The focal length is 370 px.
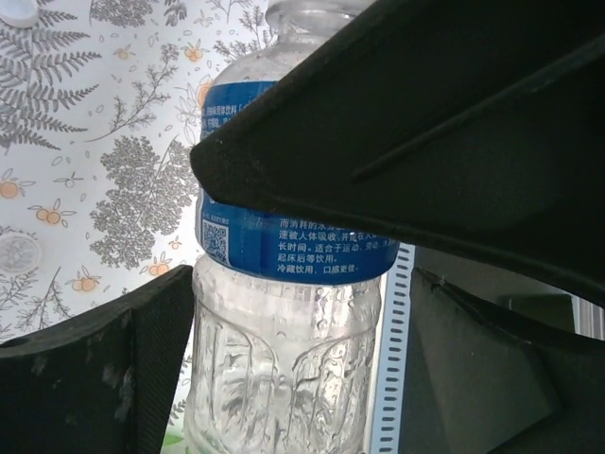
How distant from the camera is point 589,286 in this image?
66 millimetres

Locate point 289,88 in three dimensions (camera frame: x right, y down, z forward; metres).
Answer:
(-0.002, -0.028, 0.073)

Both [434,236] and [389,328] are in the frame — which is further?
[389,328]

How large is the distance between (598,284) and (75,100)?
0.376 meters

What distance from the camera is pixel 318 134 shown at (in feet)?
0.241

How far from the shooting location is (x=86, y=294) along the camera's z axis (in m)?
0.304

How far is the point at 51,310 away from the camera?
0.292 m

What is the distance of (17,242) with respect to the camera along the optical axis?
28.8cm

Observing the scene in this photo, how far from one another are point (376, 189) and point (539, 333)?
0.047m

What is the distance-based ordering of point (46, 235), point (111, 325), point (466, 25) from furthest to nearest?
point (46, 235)
point (111, 325)
point (466, 25)

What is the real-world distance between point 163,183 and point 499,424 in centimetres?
32.4

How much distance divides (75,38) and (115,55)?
34 mm

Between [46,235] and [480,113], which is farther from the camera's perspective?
[46,235]

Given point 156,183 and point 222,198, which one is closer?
point 222,198

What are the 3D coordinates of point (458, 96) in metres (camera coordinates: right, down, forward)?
(0.028, -0.023, 0.065)

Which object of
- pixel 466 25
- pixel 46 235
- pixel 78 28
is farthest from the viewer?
pixel 78 28

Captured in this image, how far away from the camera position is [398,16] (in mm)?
64

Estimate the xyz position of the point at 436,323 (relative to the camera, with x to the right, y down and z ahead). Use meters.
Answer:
(0.044, 0.031, 0.119)

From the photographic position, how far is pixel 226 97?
109 mm

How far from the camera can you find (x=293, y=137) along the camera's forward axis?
7.5cm

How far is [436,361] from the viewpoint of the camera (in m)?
0.117

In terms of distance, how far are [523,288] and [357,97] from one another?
54.1 cm
